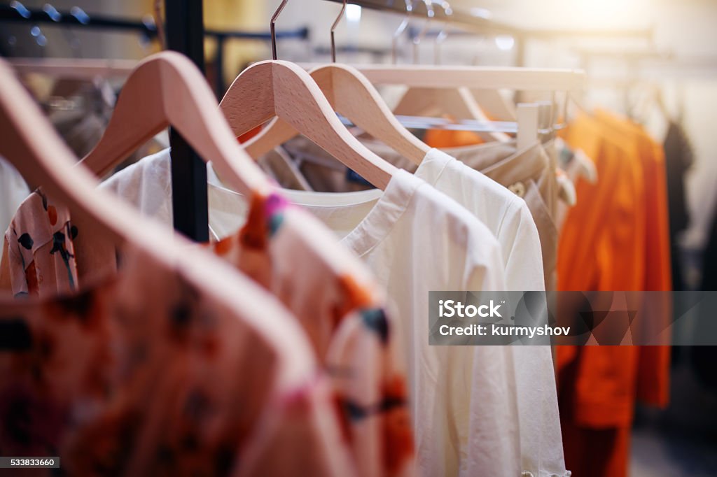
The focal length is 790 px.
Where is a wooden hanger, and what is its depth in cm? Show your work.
Location: (178, 110)
Endpoints: (119, 96), (271, 185)
Span in pixels = sqrt((271 - 119)^2 + (185 - 96)^2) = 176 px
Real span ≈ 18.9 cm
Distance = focal length * real span / span in pixels = 790 * 18.9 / 176 = 84.8 cm
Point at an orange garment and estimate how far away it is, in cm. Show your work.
Location: (652, 257)
Endpoints: (641, 127), (662, 405)
Span in pixels = sqrt((662 - 641)^2 + (405 - 127)^2) = 279 px
Real span ≈ 69.5 cm
Distance = focal length * real span / span in pixels = 790 * 69.5 / 279 = 196.8 cm
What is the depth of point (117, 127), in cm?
95.8
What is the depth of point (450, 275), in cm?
96.9
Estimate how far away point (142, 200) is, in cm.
121.0
